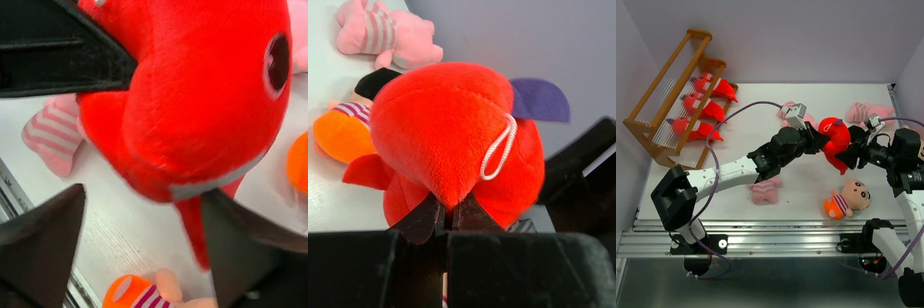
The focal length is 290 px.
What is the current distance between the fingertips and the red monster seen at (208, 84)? ~0.070 m.
